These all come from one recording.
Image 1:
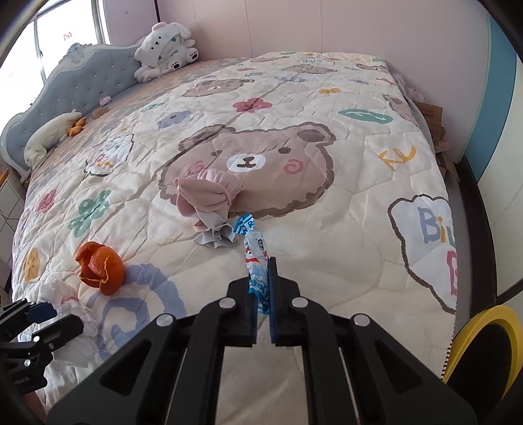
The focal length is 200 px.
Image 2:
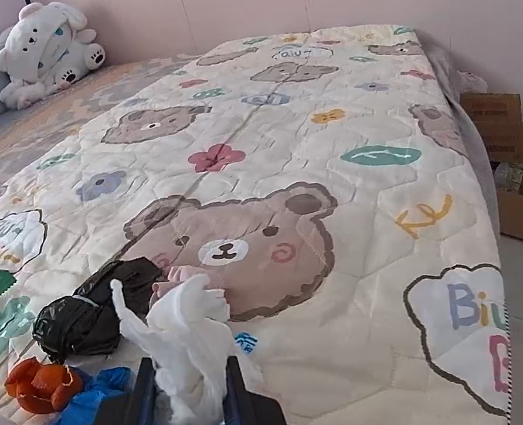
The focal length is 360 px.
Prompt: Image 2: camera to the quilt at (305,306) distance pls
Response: 0.268 m

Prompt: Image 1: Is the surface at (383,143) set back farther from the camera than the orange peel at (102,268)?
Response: Yes

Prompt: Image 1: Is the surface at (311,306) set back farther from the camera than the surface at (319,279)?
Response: No

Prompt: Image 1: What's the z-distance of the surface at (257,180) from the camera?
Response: 0.209 m

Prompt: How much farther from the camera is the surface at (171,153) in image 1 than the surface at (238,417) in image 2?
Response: 0.192 m

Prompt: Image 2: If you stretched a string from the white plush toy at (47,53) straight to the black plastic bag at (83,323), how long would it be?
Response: 2.019 m

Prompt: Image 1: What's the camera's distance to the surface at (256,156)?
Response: 0.237 m

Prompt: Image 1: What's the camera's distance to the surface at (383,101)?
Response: 0.367 m

